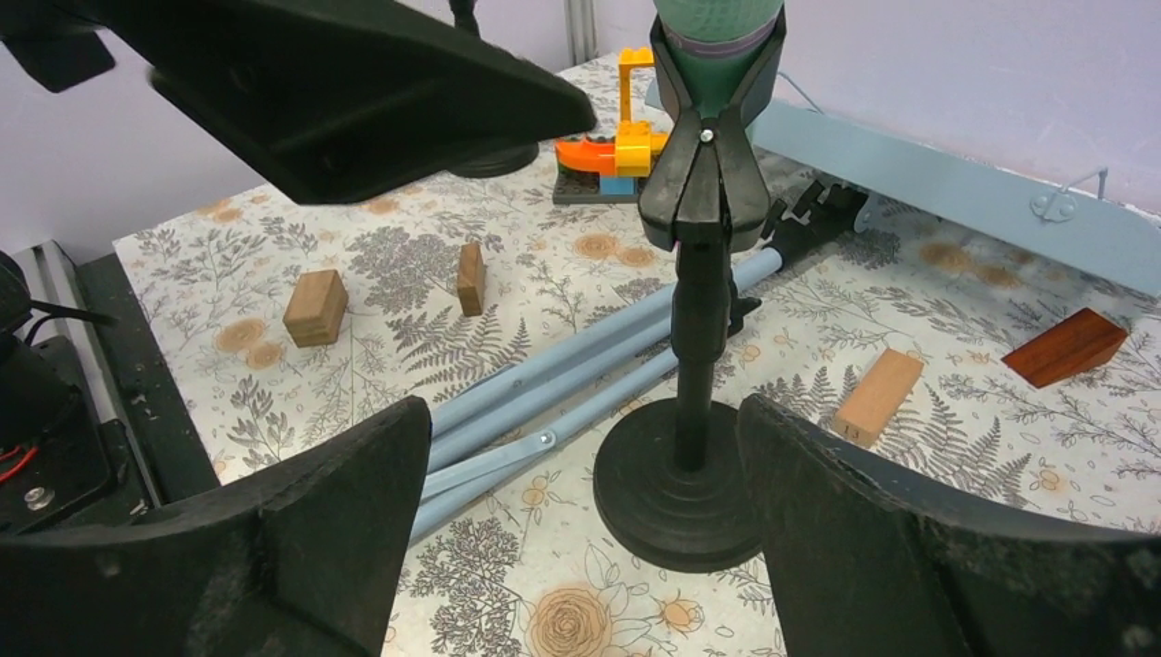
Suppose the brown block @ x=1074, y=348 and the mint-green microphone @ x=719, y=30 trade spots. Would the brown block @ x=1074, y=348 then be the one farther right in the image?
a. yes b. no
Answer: b. no
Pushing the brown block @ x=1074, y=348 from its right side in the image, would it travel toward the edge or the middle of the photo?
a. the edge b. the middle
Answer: b. the middle
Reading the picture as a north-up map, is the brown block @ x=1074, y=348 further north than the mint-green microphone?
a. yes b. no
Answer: b. no
